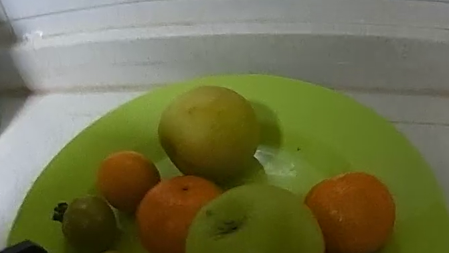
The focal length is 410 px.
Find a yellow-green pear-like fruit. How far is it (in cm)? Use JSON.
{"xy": [210, 131], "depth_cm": 18.7}
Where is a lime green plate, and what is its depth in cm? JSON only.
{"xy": [415, 164], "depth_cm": 19.7}
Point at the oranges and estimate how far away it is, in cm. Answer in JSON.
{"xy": [351, 213], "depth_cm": 16.0}
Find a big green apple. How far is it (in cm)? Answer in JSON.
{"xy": [257, 249], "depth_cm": 13.1}
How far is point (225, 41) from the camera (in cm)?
25.2
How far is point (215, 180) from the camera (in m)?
0.20
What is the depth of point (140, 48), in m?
0.26
